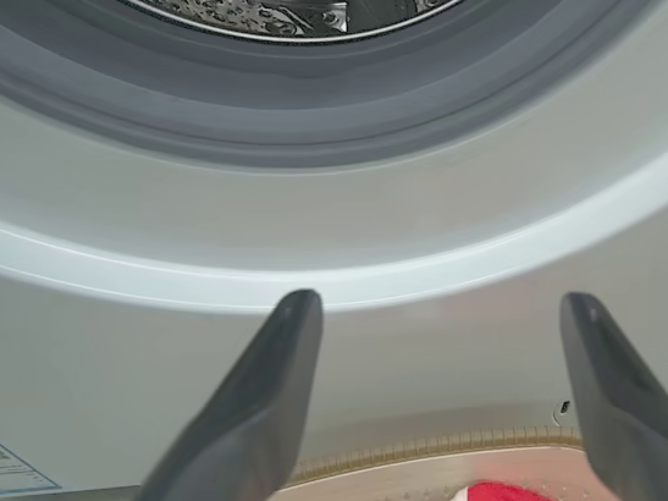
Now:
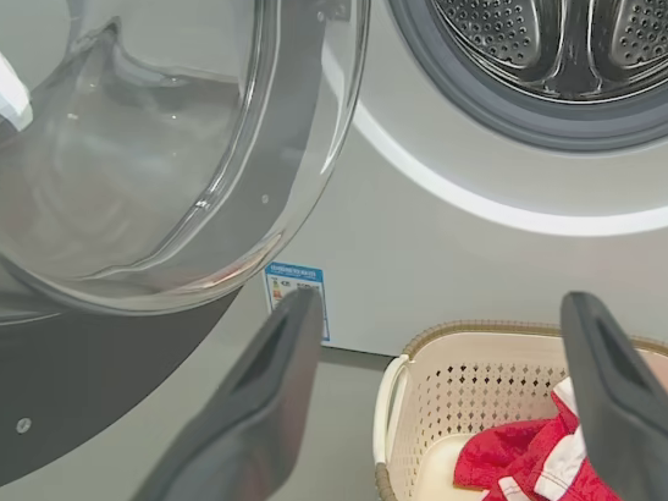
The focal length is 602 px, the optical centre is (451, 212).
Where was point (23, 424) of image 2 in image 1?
out of view
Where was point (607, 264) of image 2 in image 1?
[466, 327]
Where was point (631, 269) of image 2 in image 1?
[504, 325]
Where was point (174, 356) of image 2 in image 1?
out of view
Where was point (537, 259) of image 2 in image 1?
[344, 347]
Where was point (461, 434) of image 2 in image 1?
out of view
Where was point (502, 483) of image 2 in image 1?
out of view
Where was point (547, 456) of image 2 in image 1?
out of view
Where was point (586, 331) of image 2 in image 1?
on the gripper
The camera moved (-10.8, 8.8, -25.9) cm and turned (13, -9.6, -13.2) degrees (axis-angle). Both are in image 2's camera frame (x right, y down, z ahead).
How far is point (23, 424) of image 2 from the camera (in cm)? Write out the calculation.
Match in image 1: out of view, so can't triangulate
Depth ≈ 25.8 cm
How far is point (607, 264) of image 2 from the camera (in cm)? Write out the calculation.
Match in image 1: (466, 327)
Lens distortion: small
With the camera's turn undone = (466, 327) rotated by (-13, 9.6, 13.2) degrees = (527, 492)
Disparity in y = 492 - 264 = 228 px
Pixels from centre = 492 - 212 = 280 px
Depth = (focal length · move down - pixels from centre · move ahead) / disparity = (602 · 8.8 - 280 · (-25.9)) / 228 = (5297.6 - (-7252)) / 228 = 12549.6 / 228 = 55.0 cm
